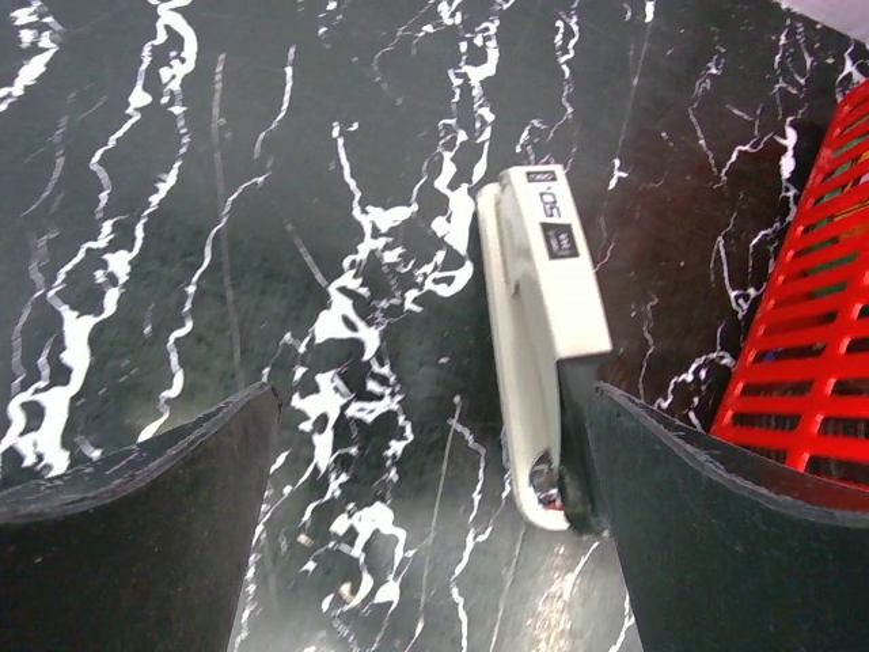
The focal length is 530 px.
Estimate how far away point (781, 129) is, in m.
0.281
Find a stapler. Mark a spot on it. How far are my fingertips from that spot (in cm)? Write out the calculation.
Where the fingertips would meet: pixel (433, 401), depth ≈ 14.9 cm
Stapler: pixel (550, 329), depth ≈ 19.2 cm
Ahead = object depth − fingertip depth = 19.2 − 14.9 = 4.3 cm
Right of the fingertips ≈ 4.2 cm
Down from the fingertips ≈ -2.0 cm
Total distance = √(ahead² + right² + down²) = √(4.3² + 4.2² + (-2.0)²) = 6.3 cm
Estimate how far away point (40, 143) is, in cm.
20.9
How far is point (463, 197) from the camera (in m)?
0.241
